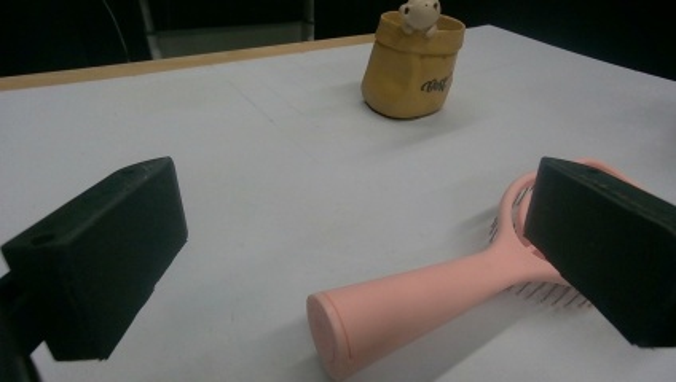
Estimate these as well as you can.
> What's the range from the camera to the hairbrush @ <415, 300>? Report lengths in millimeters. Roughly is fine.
Maybe 131 millimetres.
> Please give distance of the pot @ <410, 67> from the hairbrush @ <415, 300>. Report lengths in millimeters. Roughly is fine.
The distance is about 216 millimetres.
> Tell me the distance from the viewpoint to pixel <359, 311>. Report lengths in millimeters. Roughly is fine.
I'd estimate 120 millimetres.
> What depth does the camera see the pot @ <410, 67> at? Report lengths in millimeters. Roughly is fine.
288 millimetres or so.
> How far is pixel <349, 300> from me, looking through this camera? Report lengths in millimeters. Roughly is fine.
122 millimetres.
